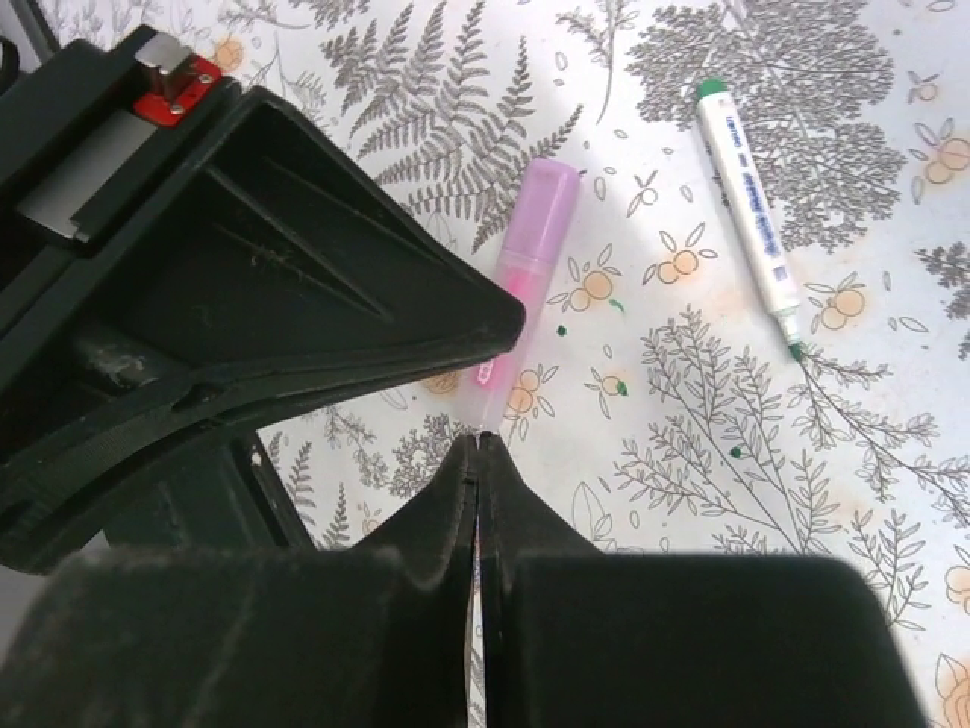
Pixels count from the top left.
Prompt: Is the width of the small lilac cap at (550,185) under 4 cm? Yes or no?
Response: yes

Prompt: What horizontal direction, left or right, takes the green cap at (708,87) to the small lilac cap at (550,185) in this picture?
Response: left

